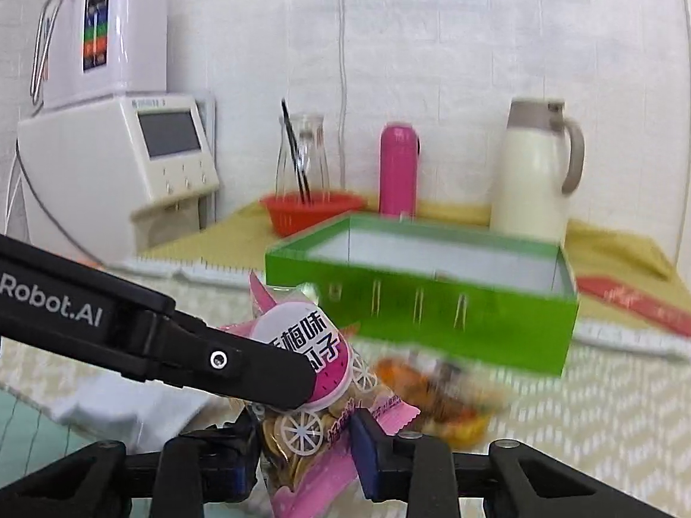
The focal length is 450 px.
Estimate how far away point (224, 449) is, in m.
0.094
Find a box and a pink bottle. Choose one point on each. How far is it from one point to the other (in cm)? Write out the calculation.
Box: at (478, 294), depth ≈ 32.4 cm
Pink bottle: at (399, 141), depth ≈ 67.7 cm
Difference across the image ≈ 25.9 cm
Depth difference = 67.7 − 32.4 = 35.3 cm
Total distance = √(difference across the image² + depth difference²) = √(25.9² + 35.3²) = 43.8 cm
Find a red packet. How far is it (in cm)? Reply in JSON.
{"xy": [607, 288], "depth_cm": 51.0}
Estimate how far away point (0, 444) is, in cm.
24.1
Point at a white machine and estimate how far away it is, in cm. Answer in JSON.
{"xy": [119, 168], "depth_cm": 74.0}
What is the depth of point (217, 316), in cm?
43.9
